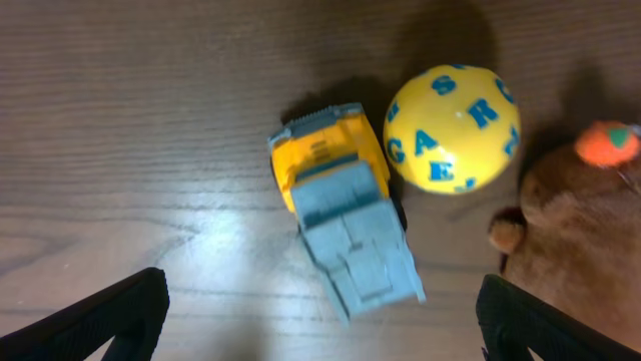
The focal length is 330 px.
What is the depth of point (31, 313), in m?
0.244
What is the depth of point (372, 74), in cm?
19.3
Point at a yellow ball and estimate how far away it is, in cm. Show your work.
Location: (453, 124)
Endpoints: (384, 129), (520, 129)
Size in the image = 520 - 384 = 136 px
True size ≈ 6.1 cm
Distance = focal length × true size / size in the image = 330 × 6.1 / 136 = 14.8 cm
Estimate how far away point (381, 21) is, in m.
0.184
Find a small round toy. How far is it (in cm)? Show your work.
Location: (606, 145)
Endpoints: (606, 121), (606, 165)
Size in the image = 165 - 121 = 44 px
True size ≈ 2.2 cm
Distance = focal length × true size / size in the image = 330 × 2.2 / 44 = 16.5 cm
